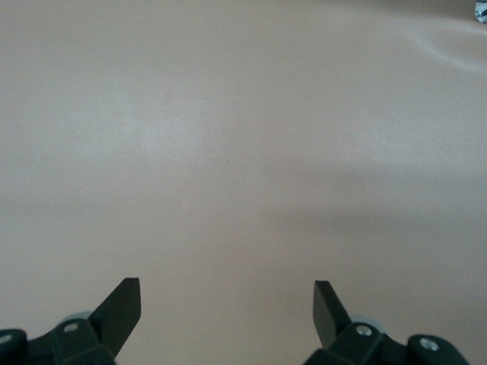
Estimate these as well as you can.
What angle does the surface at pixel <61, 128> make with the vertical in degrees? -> 90 deg.
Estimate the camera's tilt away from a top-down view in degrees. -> 6 deg.
